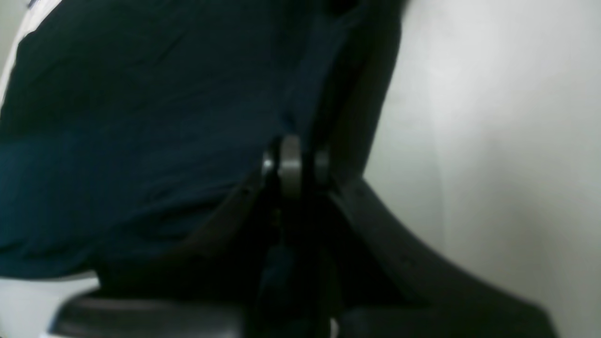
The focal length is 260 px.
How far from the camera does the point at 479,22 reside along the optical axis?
14.8 centimetres

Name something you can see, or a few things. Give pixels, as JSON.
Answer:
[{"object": "T-shirt", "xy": [140, 118]}]

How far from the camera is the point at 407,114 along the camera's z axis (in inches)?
6.07

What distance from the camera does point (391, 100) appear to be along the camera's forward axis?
0.506 feet

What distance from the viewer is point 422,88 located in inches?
6.08

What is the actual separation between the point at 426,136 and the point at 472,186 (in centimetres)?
3.6

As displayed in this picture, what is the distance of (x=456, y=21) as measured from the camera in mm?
154

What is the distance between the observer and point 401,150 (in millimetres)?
152

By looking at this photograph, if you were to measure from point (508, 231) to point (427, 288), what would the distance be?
0.11 metres

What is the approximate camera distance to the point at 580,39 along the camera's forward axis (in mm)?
129

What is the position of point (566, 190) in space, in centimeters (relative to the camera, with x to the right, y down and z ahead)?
(12.8, 1.0, 12.2)

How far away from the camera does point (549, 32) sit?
135mm

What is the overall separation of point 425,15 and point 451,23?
1.7 centimetres

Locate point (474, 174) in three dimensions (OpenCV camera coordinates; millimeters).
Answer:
(93, 3, 137)

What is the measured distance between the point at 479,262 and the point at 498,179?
4.4 cm
